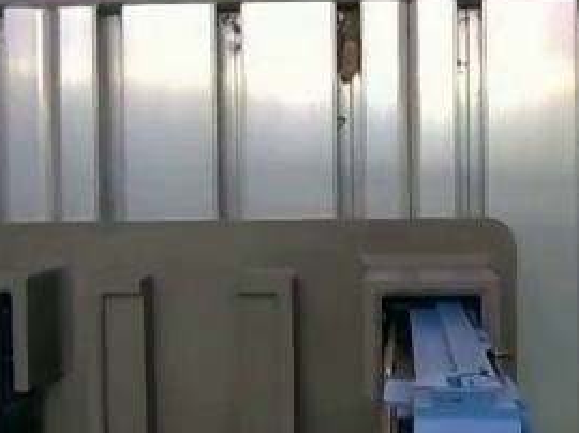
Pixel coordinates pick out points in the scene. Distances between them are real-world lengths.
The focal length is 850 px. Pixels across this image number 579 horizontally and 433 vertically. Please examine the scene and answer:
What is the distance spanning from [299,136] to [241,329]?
0.215ft

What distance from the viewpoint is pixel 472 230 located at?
27.2 centimetres

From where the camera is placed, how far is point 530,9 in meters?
0.272

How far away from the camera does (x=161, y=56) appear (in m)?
0.291

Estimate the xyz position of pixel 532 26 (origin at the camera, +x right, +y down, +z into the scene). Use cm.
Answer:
(8.0, -6.3, 27.2)

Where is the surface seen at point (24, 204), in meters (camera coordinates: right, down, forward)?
(-0.088, -0.004, 0.300)

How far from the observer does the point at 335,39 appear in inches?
11.13

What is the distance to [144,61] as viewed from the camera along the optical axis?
291 mm

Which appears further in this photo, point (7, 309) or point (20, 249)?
point (20, 249)

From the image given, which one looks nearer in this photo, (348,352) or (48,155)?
(348,352)

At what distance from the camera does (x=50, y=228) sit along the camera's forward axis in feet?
0.956

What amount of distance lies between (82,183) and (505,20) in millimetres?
151

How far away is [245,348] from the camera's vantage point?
0.906 ft

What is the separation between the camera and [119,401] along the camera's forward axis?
11.10 inches

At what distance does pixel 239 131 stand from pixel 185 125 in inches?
0.71

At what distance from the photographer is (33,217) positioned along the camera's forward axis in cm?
29.9

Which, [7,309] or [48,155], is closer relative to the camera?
[7,309]

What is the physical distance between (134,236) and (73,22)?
0.075 meters

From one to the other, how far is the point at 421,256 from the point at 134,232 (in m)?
0.094

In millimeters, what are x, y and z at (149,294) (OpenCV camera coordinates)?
(-44, 25, 283)

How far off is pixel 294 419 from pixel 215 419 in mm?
28
